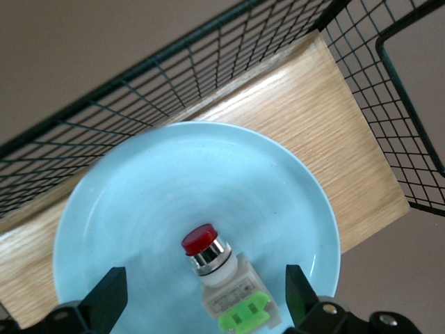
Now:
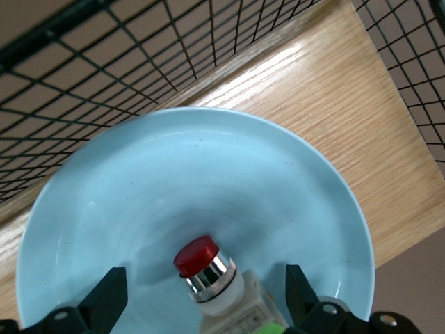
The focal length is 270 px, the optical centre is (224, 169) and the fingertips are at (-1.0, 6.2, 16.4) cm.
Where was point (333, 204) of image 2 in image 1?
[308, 201]
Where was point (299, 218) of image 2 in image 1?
[282, 210]
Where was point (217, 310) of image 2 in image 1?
[215, 282]
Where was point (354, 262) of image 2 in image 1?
[325, 247]
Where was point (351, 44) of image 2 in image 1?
[324, 72]
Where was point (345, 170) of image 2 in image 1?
[319, 173]
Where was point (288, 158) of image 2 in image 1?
[273, 162]
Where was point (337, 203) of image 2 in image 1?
[312, 199]
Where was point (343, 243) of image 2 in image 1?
[316, 231]
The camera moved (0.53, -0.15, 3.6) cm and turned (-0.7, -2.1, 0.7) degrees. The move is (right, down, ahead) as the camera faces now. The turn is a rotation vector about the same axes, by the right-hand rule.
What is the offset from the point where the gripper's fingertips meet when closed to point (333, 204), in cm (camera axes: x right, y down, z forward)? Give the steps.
Same point in image 1: (308, 201)
Lens distortion: small
Corrected for the turn = (308, 201) rotated by (0.7, 2.1, -0.7) degrees = (319, 197)
Shift in x = 319 − 333 = -14 px
Pixels from centre = 319 − 224 = 95 px
Depth = (focal length × move right − pixels from centre × move ahead) / shift = (270 × 0.53 − 95 × 3.6) / (-14) = (143.1 − 342) / (-14) = -198.9 / (-14) = 14.2 cm
Right of the camera = (x − centre x) × depth / focal length = (333 − 224) × 14.2 / 270 = 5.7 cm
Down from the camera = (y − centre y) × depth / focal length = (204 − 169) × 14.2 / 270 = 1.8 cm
From the fingertips = (right, down, depth) − fingertips = (5.7, 1.8, 14.2) − (-1.0, 6.2, 16.4) = (6.7, -4.4, -2.2) cm
Would the fingertips close on that exact spot? no
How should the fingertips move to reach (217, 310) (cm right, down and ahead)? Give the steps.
Same point in image 1: (215, 282)
Lens distortion: small
Corrected for the turn = (215, 282) rotated by (0.7, 2.1, -0.7) degrees = (226, 278)
Shift in y = 278 − 310 = -32 px
Pixels from centre = 278 − 169 = 109 px
Depth = (focal length × move down − pixels from centre × move ahead) / shift = (270 × (-0.15) − 109 × 3.6) / (-32) = (-40.5 − 392.4) / (-32) = -432.9 / (-32) = 13.5 cm
Right of the camera = (x − centre x) × depth / focal length = (217 − 224) × 13.5 / 270 = -0.3 cm
Down from the camera = (y − centre y) × depth / focal length = (310 − 169) × 13.5 / 270 = 7.0 cm
From the fingertips = (right, down, depth) − fingertips = (-0.3, 7.0, 13.5) − (-1.0, 6.2, 16.4) = (0.7, 0.8, -2.9) cm
Would the fingertips close on that exact spot? maybe
